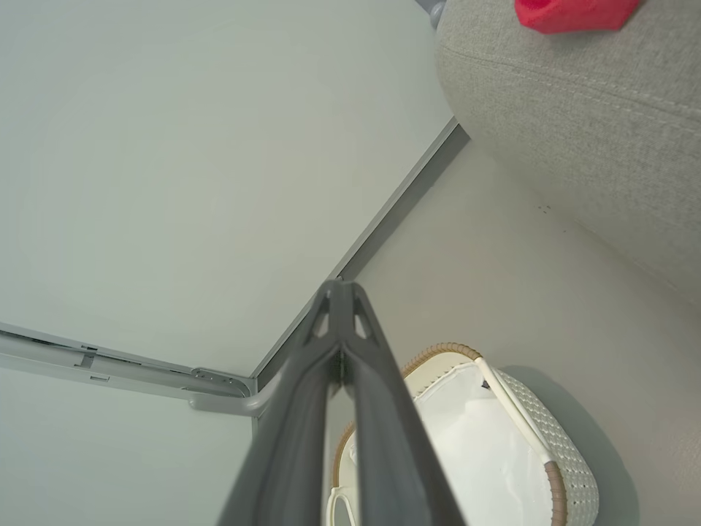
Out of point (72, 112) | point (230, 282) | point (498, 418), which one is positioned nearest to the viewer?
point (498, 418)

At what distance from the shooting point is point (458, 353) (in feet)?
1.365

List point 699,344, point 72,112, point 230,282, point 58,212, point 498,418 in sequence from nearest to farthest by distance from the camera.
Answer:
point 699,344 → point 498,418 → point 72,112 → point 58,212 → point 230,282

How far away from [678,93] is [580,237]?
1.254ft

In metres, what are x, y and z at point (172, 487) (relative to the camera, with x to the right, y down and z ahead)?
(-0.342, 0.434, 0.665)

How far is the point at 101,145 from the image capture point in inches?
21.91

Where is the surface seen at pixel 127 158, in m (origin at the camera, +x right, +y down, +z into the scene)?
(-0.378, -0.177, 0.582)

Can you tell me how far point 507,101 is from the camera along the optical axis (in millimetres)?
273

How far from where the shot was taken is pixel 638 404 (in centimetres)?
39.0

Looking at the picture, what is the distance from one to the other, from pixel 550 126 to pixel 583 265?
31.4cm

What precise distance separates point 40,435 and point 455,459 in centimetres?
69.5

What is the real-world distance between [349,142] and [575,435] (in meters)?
0.554

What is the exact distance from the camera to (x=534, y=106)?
0.246m

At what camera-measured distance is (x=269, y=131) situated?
621mm

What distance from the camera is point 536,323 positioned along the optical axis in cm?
50.7

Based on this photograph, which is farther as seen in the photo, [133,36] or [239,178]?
[239,178]

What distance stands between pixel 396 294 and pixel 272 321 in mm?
328

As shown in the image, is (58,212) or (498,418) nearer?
(498,418)

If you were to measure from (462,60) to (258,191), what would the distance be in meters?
0.459

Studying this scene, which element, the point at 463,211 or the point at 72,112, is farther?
the point at 463,211

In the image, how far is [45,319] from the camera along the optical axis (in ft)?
2.361

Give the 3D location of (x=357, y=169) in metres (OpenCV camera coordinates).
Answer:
(0.014, -0.182, 0.704)

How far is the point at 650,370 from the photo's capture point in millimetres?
391
